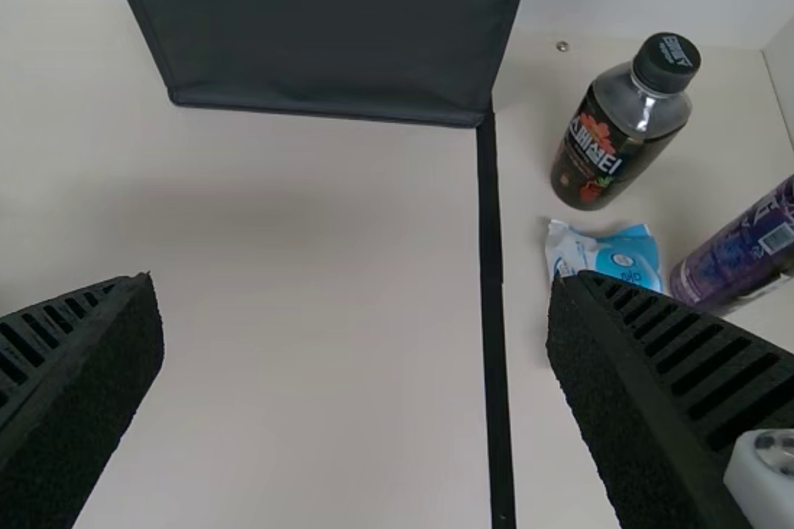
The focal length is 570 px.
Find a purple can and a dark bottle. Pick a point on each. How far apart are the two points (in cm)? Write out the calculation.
Purple can: at (757, 250), depth ≈ 38.8 cm
Dark bottle: at (612, 138), depth ≈ 41.8 cm
Difference in the image plane ≈ 12.2 cm
Depth difference = 41.8 − 38.8 = 3.0 cm
Distance = √(difference in the image plane² + depth difference²) = √(12.2² + 3.0²) = 12.6 cm
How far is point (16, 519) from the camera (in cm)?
6.8
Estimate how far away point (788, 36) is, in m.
0.577
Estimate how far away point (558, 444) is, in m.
0.422
